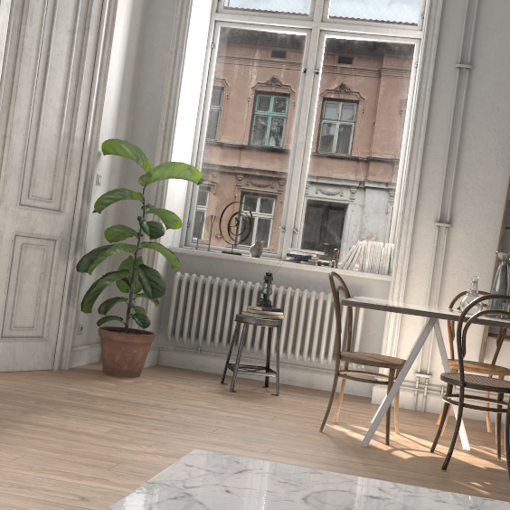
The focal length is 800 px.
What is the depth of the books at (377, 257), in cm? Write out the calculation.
Endpoints: (378, 242), (377, 273)
Real size ≈ 24.6 cm
Size in pixels = √((378 - 377)² + (273 - 242)²) = 31 px
Depth = focal length × real size / size in pixels = 800 × 24.6 / 31 = 634.8 cm
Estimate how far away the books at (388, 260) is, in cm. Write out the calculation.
Endpoints: (389, 242), (388, 274)
Real size ≈ 24.6 cm
Size in pixels = √((389 - 388)² + (274 - 242)²) = 32 px
Depth = focal length × real size / size in pixels = 800 × 24.6 / 32 = 615.0 cm
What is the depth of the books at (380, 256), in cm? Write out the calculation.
Endpoints: (382, 243), (380, 273)
Real size ≈ 24.1 cm
Size in pixels = √((382 - 380)² + (273 - 243)²) = 30 px
Depth = focal length × real size / size in pixels = 800 × 24.1 / 30 = 642.7 cm
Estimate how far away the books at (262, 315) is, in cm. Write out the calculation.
Endpoints: (240, 314), (283, 315)
Real size ≈ 31.2 cm
Size in pixels = √((283 - 240)² + (315 - 314)²) = 43 px
Depth = focal length × real size / size in pixels = 800 × 31.2 / 43 = 580.5 cm
